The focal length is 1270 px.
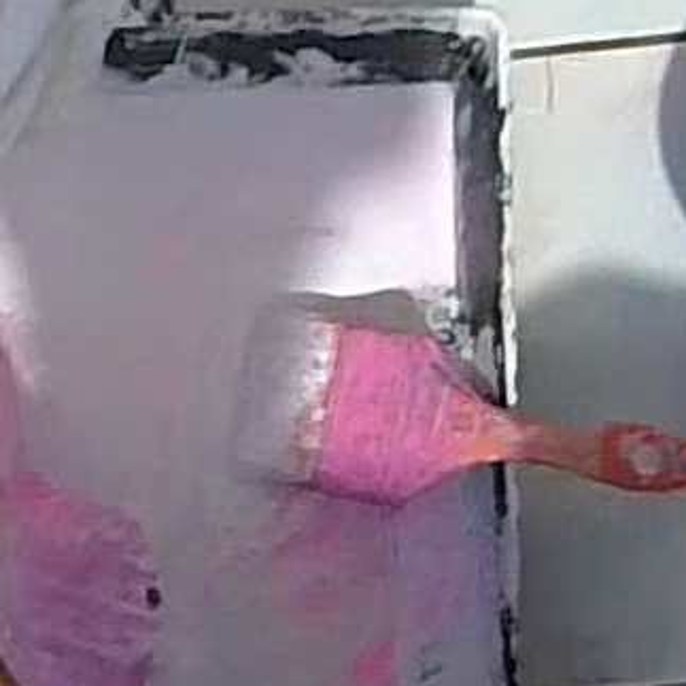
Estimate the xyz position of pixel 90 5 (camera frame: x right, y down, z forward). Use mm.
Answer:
(-73, -96, 379)

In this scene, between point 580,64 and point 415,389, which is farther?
point 580,64

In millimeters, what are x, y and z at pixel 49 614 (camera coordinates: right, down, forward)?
(-131, 122, 555)

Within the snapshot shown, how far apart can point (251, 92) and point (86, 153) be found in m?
0.078

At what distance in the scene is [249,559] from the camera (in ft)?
1.851

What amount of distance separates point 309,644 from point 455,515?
0.088m

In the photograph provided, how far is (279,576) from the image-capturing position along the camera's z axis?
0.563 metres

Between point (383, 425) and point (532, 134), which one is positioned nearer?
point (383, 425)

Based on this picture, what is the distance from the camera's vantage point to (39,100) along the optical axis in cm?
38.3

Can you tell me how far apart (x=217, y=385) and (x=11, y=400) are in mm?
93

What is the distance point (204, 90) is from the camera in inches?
22.74

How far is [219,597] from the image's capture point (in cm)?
56.2

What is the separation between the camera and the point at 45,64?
377 millimetres

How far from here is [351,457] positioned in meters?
0.538

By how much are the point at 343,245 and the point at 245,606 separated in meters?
0.169

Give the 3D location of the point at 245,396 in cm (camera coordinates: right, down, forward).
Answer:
(-4.4, 2.5, 57.2)

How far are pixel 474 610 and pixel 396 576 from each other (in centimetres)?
3.8

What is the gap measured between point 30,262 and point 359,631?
22.2 centimetres

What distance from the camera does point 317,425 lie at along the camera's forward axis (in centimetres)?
54.4

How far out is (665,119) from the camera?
60.8 cm
